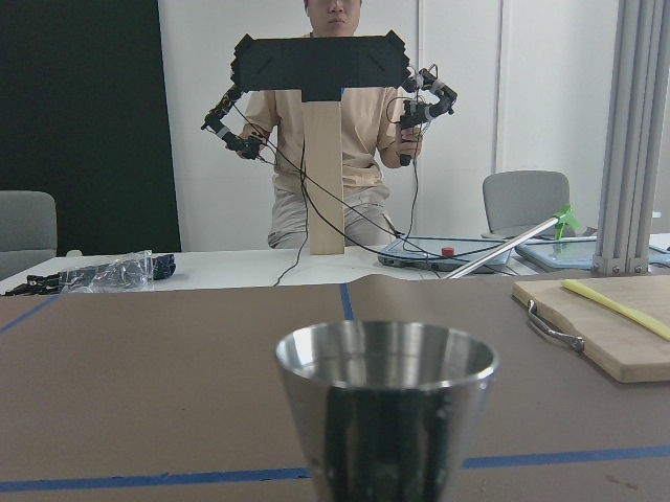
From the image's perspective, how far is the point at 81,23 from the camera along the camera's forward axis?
2229mm

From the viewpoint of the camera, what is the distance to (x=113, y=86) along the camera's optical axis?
2.30 meters

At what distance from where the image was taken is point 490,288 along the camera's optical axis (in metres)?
0.66

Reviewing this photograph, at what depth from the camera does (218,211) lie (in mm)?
2545

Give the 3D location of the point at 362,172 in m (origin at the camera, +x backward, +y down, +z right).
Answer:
(-1.693, -0.285, 0.094)

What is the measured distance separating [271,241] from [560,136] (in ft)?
5.98

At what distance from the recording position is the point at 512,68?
2.51 meters

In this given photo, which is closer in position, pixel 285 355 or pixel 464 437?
pixel 464 437

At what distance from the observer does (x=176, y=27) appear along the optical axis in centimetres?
233.4

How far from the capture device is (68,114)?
2306 mm

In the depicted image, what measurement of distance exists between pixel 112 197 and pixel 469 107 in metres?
1.87

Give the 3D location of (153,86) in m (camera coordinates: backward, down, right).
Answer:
(-2.325, -0.802, -0.871)

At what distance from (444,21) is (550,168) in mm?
964

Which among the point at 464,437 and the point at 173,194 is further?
the point at 173,194

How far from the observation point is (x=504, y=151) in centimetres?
260.7

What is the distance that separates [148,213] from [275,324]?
210.1cm

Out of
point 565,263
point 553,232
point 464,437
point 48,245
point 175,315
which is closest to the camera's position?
point 464,437

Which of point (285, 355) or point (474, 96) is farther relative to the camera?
point (474, 96)

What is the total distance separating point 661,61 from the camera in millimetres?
620

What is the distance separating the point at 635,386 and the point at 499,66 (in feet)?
8.03

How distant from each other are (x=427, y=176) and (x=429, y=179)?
0.068ft

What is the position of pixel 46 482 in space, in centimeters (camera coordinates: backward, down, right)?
(-30.5, 14.5, -18.2)

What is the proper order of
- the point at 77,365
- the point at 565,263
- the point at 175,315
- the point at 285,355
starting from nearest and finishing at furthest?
1. the point at 285,355
2. the point at 77,365
3. the point at 175,315
4. the point at 565,263
